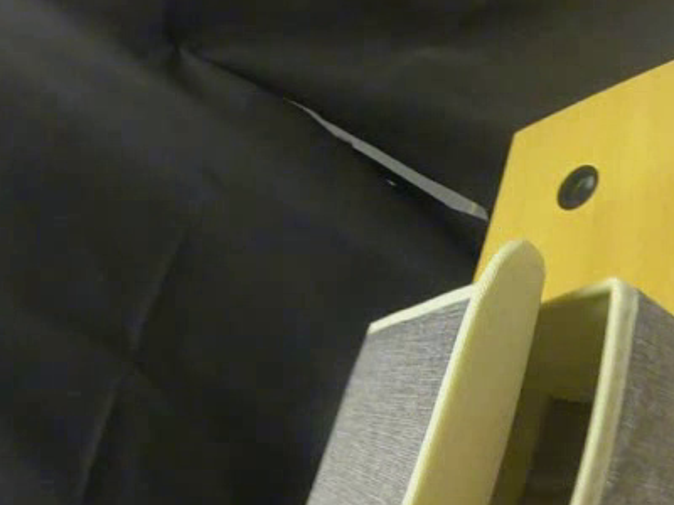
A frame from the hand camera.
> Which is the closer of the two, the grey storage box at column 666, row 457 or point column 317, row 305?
The grey storage box at column 666, row 457.
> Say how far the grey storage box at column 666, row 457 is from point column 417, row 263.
84.3 cm.
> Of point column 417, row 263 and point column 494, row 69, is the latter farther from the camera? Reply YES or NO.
NO.
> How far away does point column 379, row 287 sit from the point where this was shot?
99.7 cm.
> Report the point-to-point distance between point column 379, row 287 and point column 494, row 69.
48.9 cm.
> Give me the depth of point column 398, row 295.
99.9 cm.
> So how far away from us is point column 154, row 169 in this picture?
96.9 cm.
